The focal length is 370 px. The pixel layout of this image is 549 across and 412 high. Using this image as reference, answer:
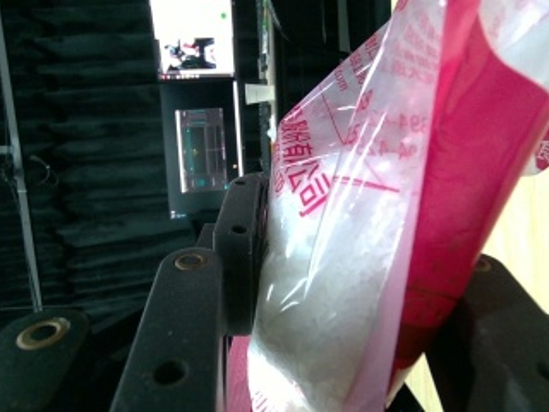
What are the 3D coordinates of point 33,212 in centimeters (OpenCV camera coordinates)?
(-125.0, 3.1, 196.1)

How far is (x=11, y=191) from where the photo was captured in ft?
6.341

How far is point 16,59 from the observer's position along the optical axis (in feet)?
6.098

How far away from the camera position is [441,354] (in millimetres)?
70

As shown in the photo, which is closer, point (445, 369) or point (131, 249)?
point (445, 369)

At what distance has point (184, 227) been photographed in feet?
6.547

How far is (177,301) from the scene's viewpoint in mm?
64

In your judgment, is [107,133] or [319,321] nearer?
[319,321]

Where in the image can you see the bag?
(402,172)

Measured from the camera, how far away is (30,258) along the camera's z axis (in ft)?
6.511

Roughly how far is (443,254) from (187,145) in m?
1.714

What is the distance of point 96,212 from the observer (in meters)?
1.978

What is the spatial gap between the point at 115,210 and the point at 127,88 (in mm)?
628

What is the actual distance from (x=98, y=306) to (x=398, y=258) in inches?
89.43

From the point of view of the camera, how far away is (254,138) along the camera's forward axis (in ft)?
5.501

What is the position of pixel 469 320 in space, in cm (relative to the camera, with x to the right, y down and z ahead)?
(3.3, 1.9, 6.1)

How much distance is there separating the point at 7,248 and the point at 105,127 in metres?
0.815

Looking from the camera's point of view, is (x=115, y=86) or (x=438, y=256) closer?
(x=438, y=256)
